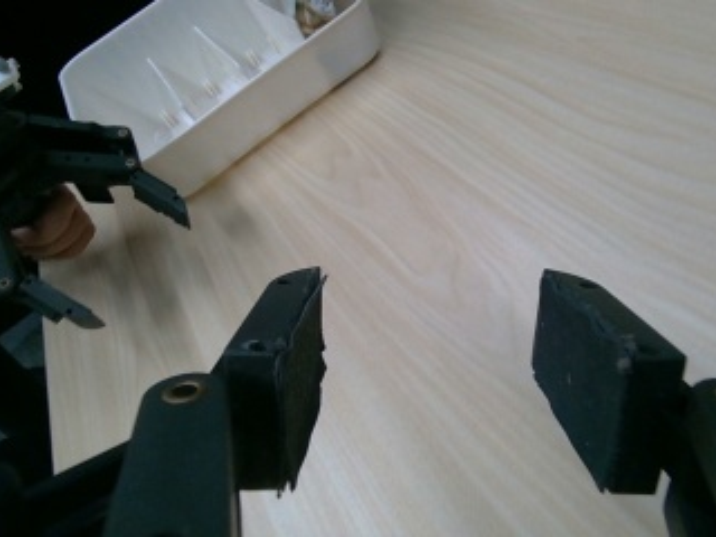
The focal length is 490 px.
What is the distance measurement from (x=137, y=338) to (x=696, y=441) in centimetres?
32.8

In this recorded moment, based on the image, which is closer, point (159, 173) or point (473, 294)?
point (473, 294)

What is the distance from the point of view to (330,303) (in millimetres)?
274

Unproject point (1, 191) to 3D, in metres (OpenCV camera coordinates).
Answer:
(-0.197, -0.043, 0.278)

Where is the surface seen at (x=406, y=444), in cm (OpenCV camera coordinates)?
(2.1, 7.6, 20.9)

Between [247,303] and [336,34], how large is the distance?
0.699 ft

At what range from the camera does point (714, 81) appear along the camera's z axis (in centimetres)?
24.6

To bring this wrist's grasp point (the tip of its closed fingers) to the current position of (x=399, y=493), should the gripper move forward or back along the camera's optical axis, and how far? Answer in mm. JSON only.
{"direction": "forward", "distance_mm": 86}

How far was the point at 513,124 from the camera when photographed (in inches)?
11.47

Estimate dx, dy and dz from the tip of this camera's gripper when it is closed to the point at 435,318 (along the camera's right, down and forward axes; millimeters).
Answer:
(24, 18, 126)

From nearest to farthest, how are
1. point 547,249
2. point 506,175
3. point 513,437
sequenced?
1. point 513,437
2. point 547,249
3. point 506,175

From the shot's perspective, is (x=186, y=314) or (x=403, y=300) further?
(x=186, y=314)

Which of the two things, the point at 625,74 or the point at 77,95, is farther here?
the point at 77,95

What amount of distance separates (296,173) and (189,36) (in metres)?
0.196

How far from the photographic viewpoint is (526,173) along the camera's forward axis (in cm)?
26.5

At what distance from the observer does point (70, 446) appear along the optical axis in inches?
11.66

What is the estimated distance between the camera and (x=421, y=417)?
0.213m

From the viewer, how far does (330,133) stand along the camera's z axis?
0.370 metres

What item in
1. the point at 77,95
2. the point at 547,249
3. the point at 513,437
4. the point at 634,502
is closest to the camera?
the point at 634,502

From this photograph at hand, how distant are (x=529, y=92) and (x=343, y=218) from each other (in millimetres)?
142

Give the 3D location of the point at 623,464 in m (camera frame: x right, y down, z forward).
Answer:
(0.041, 0.030, 0.072)

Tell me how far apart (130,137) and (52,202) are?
0.070m

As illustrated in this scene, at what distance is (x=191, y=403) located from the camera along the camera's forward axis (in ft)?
0.215

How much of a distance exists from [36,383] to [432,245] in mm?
511

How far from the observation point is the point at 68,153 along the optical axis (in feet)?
0.961

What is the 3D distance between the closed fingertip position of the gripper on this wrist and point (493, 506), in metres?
0.115

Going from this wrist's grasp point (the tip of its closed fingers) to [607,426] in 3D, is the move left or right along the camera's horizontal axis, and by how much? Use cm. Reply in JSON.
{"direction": "right", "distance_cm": 2.4}
